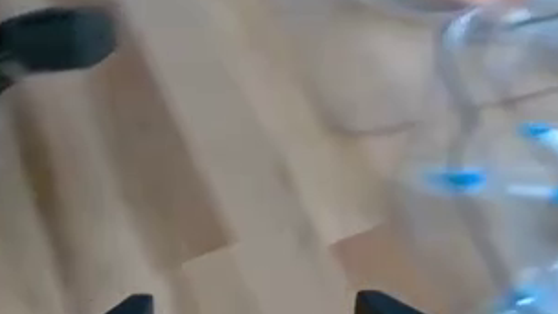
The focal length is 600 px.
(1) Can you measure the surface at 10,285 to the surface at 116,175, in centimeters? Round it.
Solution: 8
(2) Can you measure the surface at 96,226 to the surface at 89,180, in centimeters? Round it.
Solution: 3
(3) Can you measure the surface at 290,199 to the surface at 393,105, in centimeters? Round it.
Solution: 9
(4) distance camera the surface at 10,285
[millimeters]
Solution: 264
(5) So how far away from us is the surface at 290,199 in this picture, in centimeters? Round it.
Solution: 31
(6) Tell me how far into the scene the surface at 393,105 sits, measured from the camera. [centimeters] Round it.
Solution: 35
